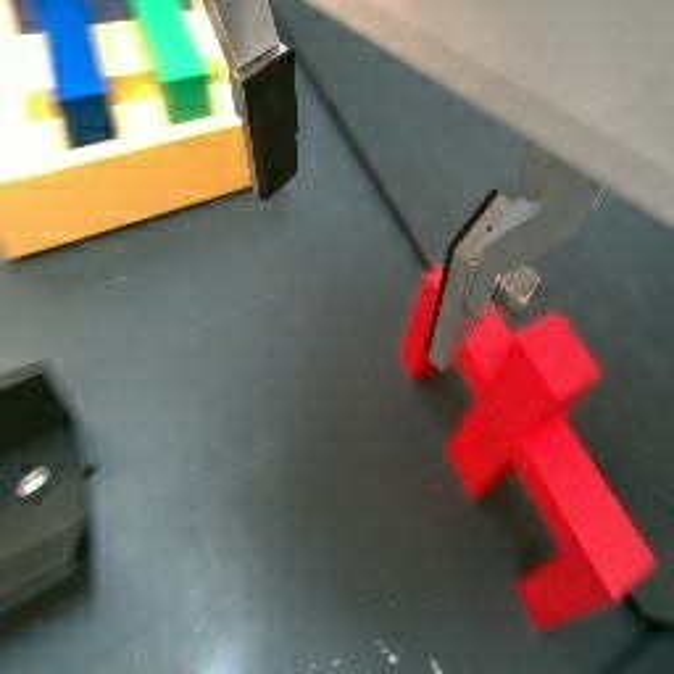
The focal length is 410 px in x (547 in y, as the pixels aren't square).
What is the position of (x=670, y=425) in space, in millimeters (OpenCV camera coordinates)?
(200, 39, 239)

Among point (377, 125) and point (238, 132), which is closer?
point (238, 132)

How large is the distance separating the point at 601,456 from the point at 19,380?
13.45 inches

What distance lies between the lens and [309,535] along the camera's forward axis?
0.244 meters

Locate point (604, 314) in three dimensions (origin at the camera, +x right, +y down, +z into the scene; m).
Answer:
(0.178, -0.011, 0.264)

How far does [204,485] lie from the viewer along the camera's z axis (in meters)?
0.250

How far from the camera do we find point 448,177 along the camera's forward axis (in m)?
0.340

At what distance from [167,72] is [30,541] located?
0.809ft

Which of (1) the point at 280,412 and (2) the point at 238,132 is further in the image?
(2) the point at 238,132

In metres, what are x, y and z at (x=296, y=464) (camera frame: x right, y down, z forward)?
(-0.021, 0.061, 0.263)

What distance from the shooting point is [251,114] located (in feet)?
0.477

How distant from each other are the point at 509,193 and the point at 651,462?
0.163 metres

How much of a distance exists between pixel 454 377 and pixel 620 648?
15.2cm

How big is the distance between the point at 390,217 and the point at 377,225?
0.016 m

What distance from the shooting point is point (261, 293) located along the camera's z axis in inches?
12.64

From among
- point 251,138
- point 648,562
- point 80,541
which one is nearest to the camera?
point 251,138

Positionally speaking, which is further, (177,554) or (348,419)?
(348,419)

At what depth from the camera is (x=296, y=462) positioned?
0.264 metres

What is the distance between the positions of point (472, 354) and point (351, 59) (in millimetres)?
297

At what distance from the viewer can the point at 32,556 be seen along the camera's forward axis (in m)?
0.208

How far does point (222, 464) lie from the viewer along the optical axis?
0.257m

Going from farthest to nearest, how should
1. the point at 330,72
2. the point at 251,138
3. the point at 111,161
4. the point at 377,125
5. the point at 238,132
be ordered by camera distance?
the point at 330,72
the point at 377,125
the point at 238,132
the point at 111,161
the point at 251,138

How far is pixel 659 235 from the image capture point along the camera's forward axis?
25.0 centimetres
